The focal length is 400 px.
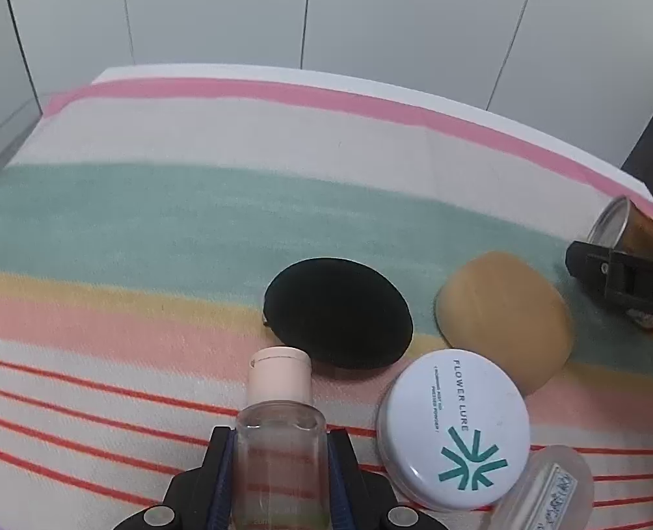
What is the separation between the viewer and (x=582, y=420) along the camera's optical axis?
0.471ft

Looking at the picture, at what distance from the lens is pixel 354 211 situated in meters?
0.20

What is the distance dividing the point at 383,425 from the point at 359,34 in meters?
0.94

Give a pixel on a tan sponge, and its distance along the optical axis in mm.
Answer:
(507,320), 151 mm

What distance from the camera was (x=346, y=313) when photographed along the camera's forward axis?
14.7 cm

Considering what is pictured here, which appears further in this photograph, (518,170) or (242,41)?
(242,41)

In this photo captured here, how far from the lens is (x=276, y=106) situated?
255 mm

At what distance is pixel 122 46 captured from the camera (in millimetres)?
901

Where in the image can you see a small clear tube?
(543, 503)

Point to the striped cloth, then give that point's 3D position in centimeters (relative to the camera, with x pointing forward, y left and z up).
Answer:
(149,239), at (16.7, 7.8, 1.4)

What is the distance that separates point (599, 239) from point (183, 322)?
215mm

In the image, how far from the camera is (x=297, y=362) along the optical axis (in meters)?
0.12

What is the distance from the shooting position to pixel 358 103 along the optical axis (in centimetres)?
27.3

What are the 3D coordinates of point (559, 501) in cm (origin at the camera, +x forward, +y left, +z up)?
(10.5, -8.6, -7.6)

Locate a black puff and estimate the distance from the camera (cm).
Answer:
(338, 311), 14.7 cm

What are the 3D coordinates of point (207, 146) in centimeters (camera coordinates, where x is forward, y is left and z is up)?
(21.7, 6.6, 7.0)

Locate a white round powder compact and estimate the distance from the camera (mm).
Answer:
[455, 437], 116 mm

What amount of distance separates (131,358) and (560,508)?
16.6cm

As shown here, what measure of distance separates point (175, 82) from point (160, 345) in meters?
0.22

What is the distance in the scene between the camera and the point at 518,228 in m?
0.21

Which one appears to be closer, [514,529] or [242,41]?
[514,529]

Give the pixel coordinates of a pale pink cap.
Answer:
(279, 378)

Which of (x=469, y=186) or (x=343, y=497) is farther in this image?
(x=469, y=186)
